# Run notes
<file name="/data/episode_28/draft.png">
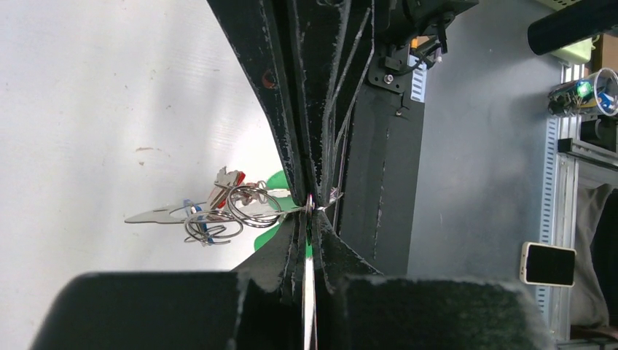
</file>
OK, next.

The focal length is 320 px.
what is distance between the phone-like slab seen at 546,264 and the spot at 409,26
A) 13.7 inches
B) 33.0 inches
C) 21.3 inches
C
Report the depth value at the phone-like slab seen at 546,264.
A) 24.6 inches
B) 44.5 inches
A
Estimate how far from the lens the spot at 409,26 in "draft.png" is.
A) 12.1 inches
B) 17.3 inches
B
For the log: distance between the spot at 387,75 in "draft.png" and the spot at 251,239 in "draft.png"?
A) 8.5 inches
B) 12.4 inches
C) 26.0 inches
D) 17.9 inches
B
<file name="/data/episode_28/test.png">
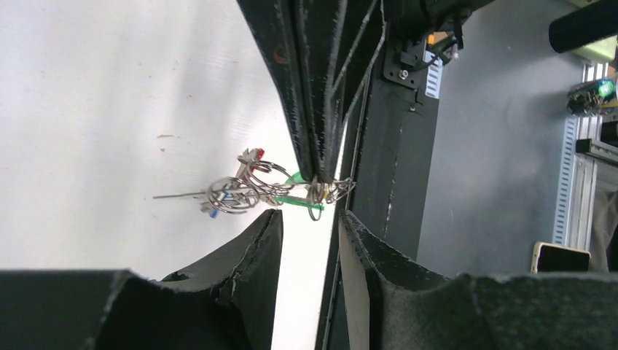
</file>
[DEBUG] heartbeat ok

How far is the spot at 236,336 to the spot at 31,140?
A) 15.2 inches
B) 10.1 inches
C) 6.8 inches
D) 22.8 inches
A
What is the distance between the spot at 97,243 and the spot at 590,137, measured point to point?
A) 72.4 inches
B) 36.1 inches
B
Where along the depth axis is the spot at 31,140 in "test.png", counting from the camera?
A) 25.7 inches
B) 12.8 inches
B
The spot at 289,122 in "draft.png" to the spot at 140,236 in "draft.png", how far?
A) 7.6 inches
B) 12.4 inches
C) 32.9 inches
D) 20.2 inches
B
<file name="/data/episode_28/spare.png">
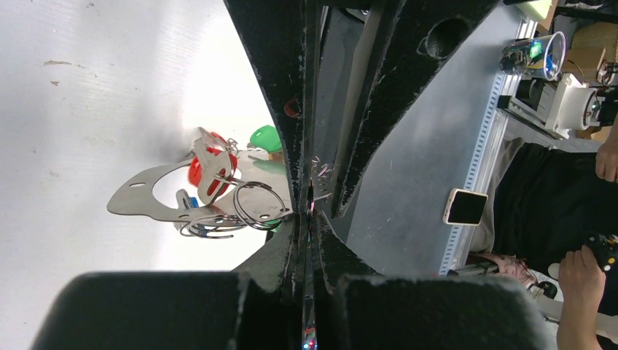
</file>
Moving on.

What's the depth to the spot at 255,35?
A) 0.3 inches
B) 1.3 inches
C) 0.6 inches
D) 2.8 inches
D
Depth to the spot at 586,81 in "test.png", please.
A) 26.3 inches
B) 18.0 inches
A
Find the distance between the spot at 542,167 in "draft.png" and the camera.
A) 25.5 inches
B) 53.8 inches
A
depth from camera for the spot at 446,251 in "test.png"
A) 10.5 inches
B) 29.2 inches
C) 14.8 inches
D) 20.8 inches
D
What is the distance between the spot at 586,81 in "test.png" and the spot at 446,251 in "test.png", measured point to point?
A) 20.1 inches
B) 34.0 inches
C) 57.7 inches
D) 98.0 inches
A
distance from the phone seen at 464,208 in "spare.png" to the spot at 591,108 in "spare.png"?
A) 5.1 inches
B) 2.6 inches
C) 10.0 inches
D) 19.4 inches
D
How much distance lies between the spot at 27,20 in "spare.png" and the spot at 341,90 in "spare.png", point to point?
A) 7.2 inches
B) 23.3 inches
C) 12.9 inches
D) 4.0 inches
C
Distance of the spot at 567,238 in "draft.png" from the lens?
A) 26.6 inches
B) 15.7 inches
A
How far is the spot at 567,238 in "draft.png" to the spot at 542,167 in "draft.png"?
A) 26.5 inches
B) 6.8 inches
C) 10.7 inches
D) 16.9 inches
B
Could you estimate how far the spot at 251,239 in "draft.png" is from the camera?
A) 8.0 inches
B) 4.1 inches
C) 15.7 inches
C
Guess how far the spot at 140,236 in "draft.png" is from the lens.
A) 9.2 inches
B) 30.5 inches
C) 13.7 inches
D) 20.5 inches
C
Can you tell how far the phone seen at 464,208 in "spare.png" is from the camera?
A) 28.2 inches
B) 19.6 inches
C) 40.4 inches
A
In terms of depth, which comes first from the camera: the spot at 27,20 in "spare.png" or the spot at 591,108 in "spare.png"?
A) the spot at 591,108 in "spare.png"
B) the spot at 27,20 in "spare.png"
B
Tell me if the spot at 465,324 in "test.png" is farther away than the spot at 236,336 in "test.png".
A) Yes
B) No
B
